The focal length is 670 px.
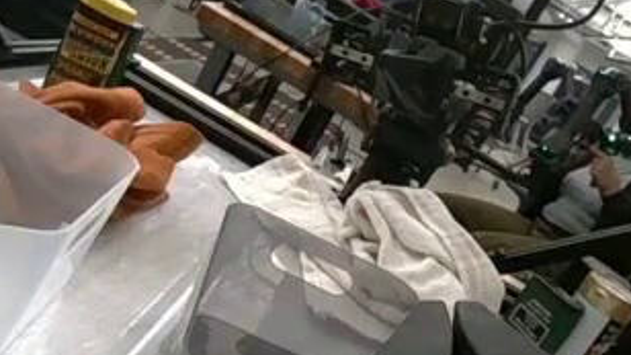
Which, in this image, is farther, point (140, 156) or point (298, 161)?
point (298, 161)

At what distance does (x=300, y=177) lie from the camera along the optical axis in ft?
2.36

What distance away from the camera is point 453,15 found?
0.59 metres

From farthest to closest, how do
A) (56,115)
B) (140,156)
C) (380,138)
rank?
(380,138)
(140,156)
(56,115)

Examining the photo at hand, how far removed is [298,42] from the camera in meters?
1.95

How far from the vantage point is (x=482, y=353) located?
0.08 m

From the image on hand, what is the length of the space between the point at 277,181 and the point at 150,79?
23.7cm

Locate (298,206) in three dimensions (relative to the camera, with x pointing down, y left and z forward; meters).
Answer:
(0.029, 0.016, 0.667)

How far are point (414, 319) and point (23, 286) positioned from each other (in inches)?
10.48

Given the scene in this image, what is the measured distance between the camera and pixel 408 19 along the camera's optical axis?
2.036ft

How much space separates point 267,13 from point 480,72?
1.50 metres

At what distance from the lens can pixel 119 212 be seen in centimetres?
49.3

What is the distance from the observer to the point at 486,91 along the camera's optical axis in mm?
580

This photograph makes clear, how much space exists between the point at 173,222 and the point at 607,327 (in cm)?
43.7

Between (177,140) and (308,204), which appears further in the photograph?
(308,204)

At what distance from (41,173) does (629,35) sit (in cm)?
491.8

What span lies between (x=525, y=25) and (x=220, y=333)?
16.57 inches

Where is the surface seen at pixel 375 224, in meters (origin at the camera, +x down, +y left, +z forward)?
(0.043, -0.055, 0.596)

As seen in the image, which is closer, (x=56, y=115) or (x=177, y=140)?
(x=56, y=115)

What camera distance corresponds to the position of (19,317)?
1.072 feet

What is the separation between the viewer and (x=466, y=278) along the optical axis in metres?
0.56

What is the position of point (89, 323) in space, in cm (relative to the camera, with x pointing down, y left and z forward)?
(8.2, 12.6, 38.5)

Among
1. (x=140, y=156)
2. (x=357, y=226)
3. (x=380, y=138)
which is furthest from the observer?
(x=380, y=138)
